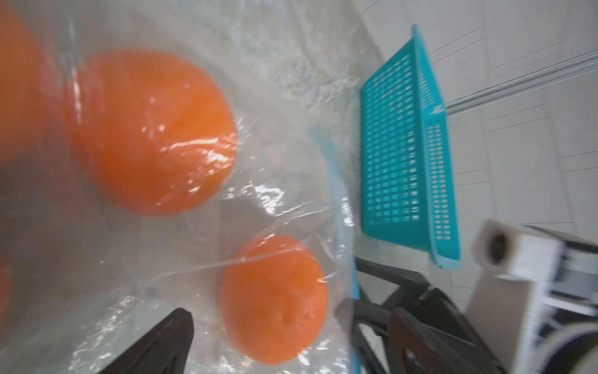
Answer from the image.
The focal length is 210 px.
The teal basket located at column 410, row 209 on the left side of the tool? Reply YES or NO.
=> NO
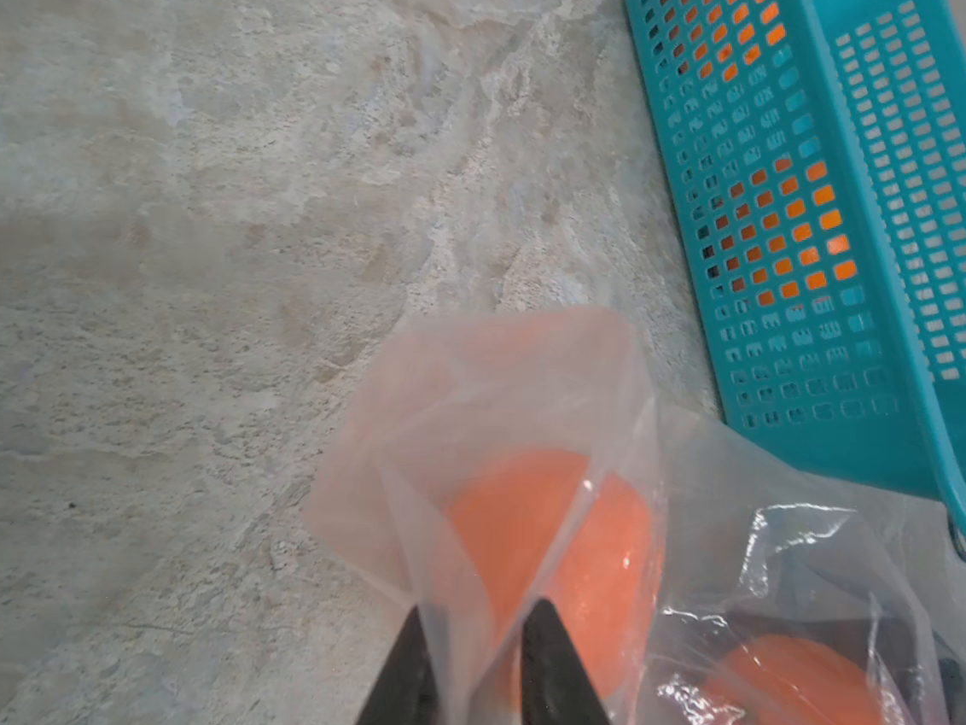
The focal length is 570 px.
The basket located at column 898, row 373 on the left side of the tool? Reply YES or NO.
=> NO
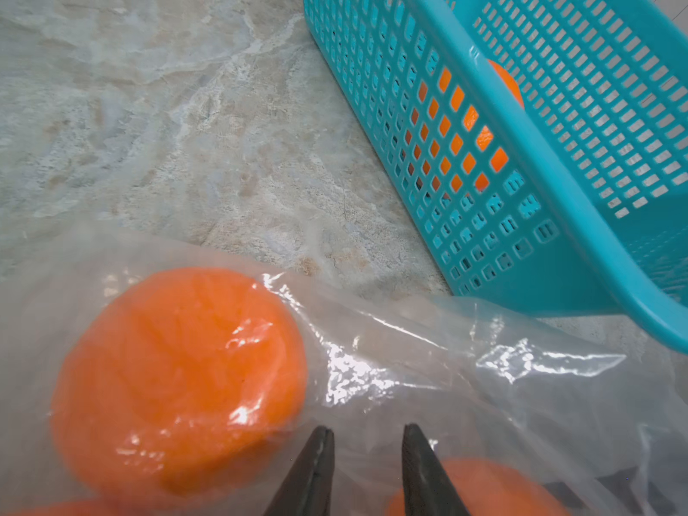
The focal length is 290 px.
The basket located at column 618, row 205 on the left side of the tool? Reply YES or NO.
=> NO
